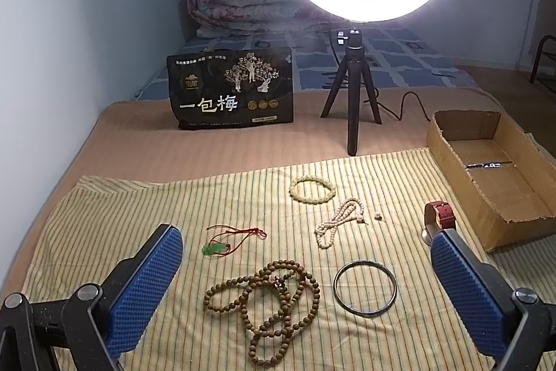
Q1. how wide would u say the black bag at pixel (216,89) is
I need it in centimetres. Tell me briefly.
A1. Roughly 14.4 centimetres.

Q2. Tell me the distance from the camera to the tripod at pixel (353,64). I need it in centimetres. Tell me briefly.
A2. Its depth is about 47.4 centimetres.

